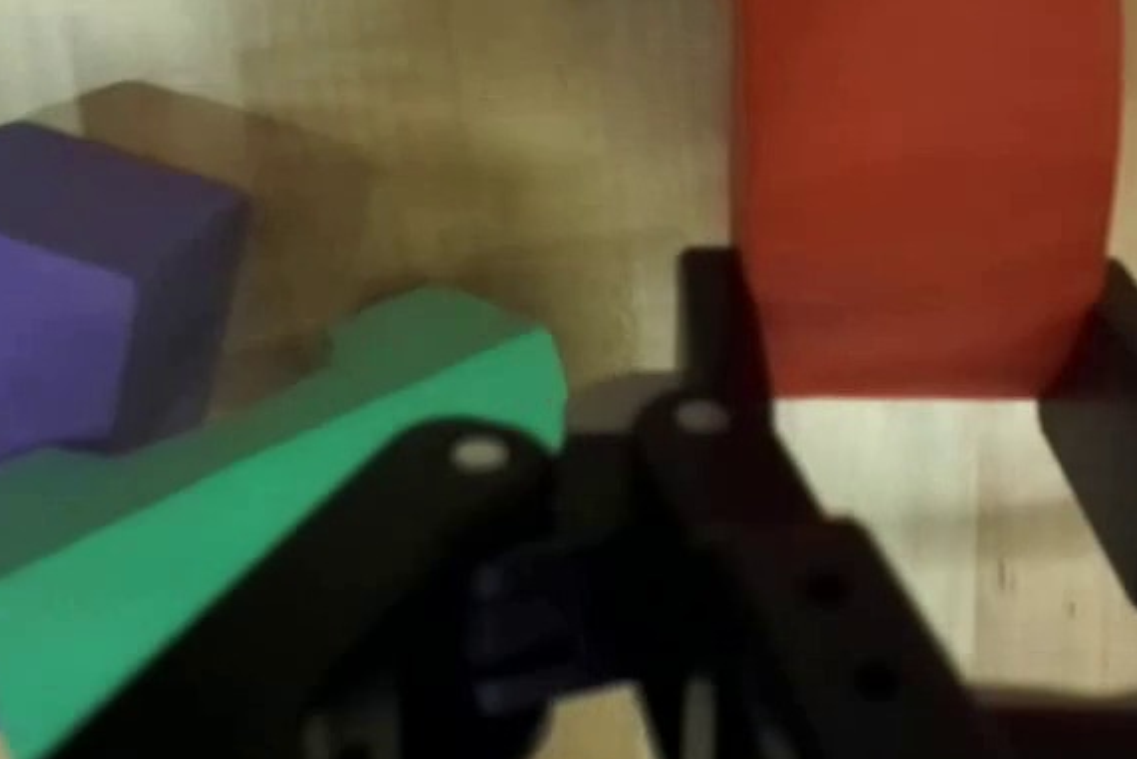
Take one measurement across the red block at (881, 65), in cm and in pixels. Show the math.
Real span ≈ 3.8 cm
Endpoints: (738, 65), (1120, 67)
Span in pixels = √((1120 - 738)² + (67 - 65)²) = 382 px
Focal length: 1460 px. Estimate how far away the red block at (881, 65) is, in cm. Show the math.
Distance from the camera = focal length · real span / span in pixels = 1460 · 3.8 / 382 = 14.5 cm
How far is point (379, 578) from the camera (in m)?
0.102
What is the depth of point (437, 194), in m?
0.215
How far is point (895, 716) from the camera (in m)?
0.084
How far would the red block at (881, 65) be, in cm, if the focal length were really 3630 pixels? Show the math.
Distance from the camera = focal length · real span / span in pixels = 3630 · 3.8 / 382 = 36.1 cm
